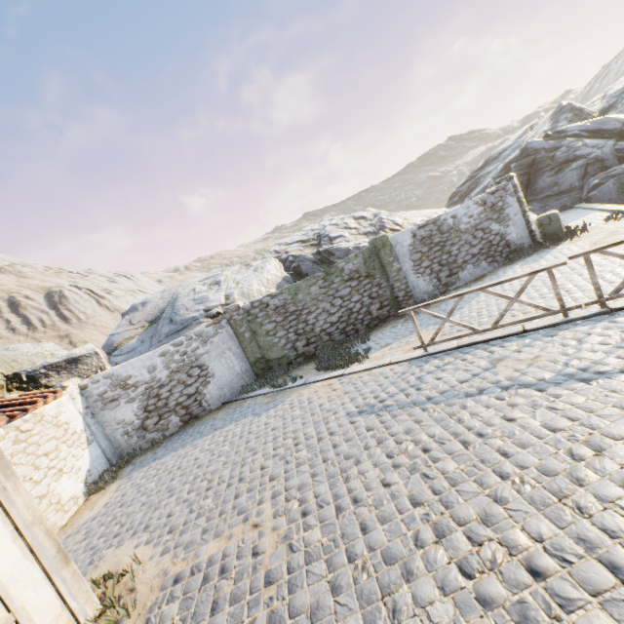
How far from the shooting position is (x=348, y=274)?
12.2 m

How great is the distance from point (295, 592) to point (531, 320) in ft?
21.4

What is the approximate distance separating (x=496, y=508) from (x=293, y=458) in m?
3.63

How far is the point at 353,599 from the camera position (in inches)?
122

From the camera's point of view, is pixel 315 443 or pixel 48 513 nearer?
pixel 315 443

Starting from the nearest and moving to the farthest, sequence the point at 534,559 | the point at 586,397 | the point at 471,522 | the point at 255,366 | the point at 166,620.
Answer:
the point at 534,559, the point at 471,522, the point at 166,620, the point at 586,397, the point at 255,366

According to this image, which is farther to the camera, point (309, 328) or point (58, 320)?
point (58, 320)

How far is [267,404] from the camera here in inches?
378

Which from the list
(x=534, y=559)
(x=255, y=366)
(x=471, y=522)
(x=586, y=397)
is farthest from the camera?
(x=255, y=366)

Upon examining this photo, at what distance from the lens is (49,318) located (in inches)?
1251

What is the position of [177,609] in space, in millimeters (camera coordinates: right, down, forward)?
(-1684, 3740, 3918)

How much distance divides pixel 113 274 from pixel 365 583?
81.2 m

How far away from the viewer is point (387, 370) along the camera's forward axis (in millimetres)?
7965

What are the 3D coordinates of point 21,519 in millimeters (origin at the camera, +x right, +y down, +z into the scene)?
(-3755, 2682, 4039)

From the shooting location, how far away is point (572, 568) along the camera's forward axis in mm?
2572

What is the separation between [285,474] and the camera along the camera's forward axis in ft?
18.6

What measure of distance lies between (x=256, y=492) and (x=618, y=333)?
6.73 meters

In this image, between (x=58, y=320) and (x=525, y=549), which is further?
(x=58, y=320)

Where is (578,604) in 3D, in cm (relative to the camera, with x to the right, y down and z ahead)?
(202, 221, 236)

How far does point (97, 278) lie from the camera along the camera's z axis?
50.7 m

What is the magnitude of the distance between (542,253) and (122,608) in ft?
48.7

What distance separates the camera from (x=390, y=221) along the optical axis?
20562 millimetres

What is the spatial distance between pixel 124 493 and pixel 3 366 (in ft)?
26.1
